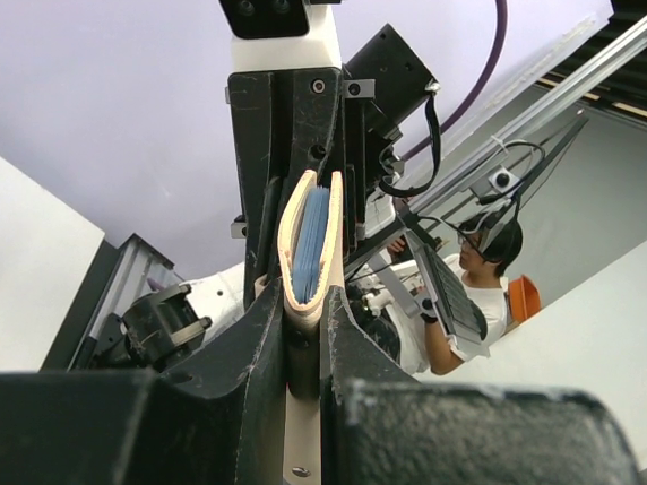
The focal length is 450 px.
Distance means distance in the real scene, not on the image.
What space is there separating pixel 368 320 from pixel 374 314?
3.2cm

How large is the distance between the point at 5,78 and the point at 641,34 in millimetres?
1023

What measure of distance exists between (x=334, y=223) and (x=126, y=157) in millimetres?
674

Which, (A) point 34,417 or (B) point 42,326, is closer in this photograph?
(A) point 34,417

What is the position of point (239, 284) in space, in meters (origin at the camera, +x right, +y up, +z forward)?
(-0.100, -0.050, 0.530)

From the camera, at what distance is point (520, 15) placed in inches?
30.33

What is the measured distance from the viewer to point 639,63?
3.17 m

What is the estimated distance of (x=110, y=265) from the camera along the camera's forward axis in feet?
2.28

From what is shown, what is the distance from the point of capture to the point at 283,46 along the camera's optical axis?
0.755 ft

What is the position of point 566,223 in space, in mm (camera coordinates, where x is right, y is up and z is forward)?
(1709, 135, 3126)

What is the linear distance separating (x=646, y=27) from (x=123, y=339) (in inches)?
37.65

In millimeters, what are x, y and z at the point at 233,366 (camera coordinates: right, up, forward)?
(-16, -22, 80)

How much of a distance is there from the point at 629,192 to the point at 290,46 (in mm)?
3486

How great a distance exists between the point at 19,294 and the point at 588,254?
3.10 meters

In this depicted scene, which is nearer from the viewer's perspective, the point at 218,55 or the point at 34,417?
the point at 34,417

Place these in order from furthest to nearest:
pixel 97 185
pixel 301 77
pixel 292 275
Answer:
1. pixel 97 185
2. pixel 301 77
3. pixel 292 275

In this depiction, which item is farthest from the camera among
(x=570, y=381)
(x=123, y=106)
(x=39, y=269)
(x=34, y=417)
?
(x=570, y=381)

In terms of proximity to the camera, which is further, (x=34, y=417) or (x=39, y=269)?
(x=39, y=269)

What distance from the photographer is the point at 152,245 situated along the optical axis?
804 mm

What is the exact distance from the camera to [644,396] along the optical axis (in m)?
2.06

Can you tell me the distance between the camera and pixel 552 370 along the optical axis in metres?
2.36

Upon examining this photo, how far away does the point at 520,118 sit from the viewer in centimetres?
77.1

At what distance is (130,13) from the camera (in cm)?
62.0
